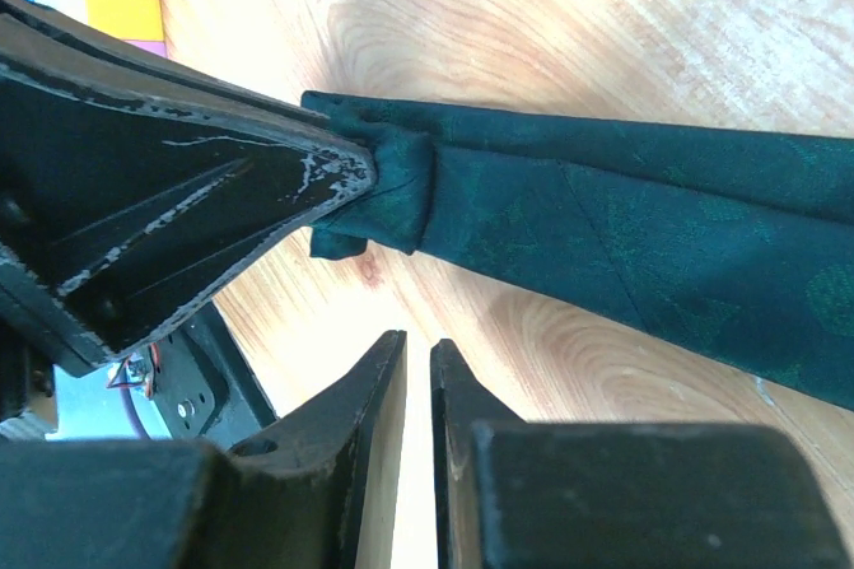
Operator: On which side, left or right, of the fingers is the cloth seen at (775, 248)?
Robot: right
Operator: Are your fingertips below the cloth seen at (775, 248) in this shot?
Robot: yes
